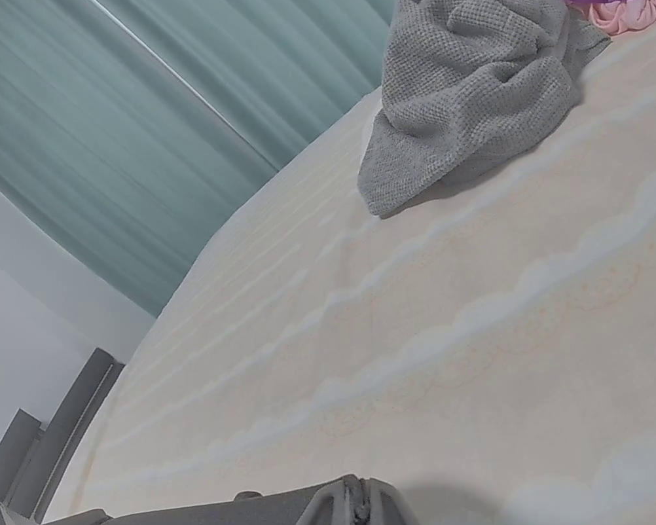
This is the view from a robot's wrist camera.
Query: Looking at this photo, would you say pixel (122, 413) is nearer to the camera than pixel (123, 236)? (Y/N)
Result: Y
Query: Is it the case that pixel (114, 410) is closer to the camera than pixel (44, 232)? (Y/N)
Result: Y
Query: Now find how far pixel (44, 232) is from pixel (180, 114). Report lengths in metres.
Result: I'd say 1.56 m.
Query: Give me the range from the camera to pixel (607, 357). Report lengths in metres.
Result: Looks like 0.08 m.
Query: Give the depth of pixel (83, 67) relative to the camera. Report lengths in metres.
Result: About 1.41 m.
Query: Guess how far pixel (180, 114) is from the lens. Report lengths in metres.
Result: Around 1.52 m.
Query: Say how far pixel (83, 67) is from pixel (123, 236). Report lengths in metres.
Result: My estimate is 1.04 m.
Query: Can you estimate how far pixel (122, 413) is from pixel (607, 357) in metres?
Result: They're about 0.69 m apart.
